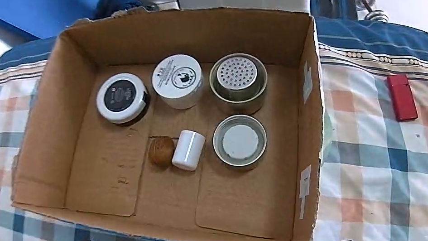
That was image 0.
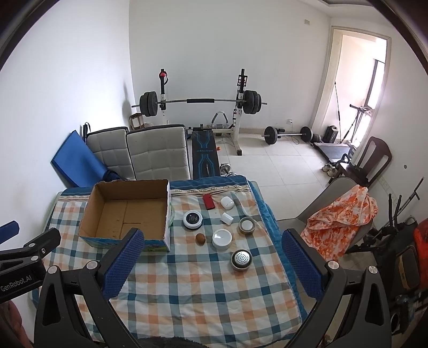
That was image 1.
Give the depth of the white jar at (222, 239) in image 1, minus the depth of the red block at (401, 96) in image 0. 21.4 centimetres.
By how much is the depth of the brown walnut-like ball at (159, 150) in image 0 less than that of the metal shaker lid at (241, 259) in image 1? 11.9 centimetres.
